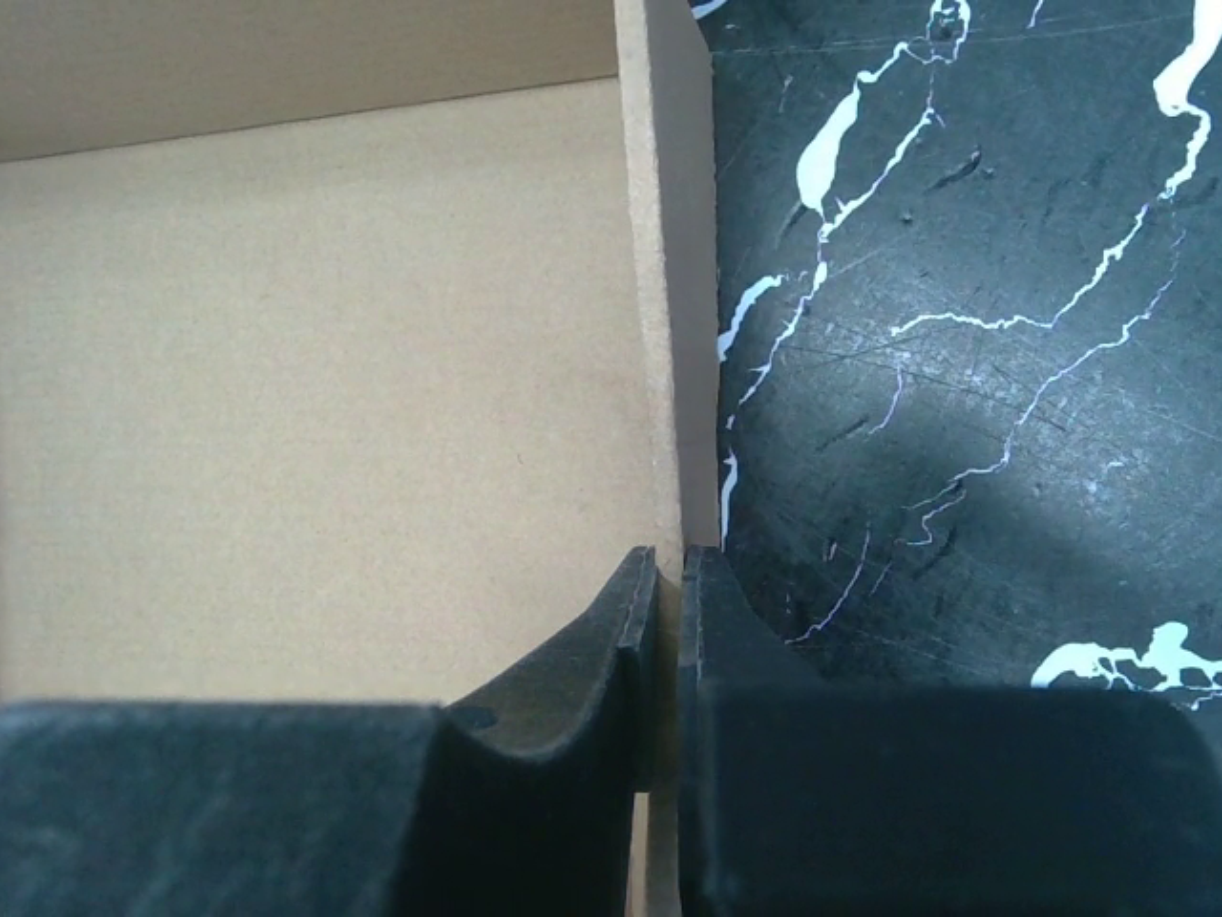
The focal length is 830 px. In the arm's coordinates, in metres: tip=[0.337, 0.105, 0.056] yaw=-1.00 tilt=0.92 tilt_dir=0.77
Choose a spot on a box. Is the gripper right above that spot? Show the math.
Box: at (317, 392)
Where the gripper would land: (722, 548)
Gap right in the image ≈ -0.103 m
Gap up in the image ≈ 0.038 m
Image right, in the arm's axes = (cos(yaw), sin(yaw)) = (cos(-1.00), sin(-1.00)) = (0.540, -0.841)
Image up, in the arm's axes = (-sin(yaw), cos(yaw)) = (0.841, 0.540)
Move = gap right * image right + gap up * image up = -0.103 * (0.540, -0.841) + 0.038 * (0.841, 0.540) = (-0.024, 0.107) m
New position = tip + move = (0.337, 0.105) + (-0.024, 0.107) = (0.313, 0.212) m
Length of the move = sqrt((-0.024)^2 + 0.107^2) = 0.110 m
Lined up (within 0.02 m)? 0.110 >= 0.02, so no
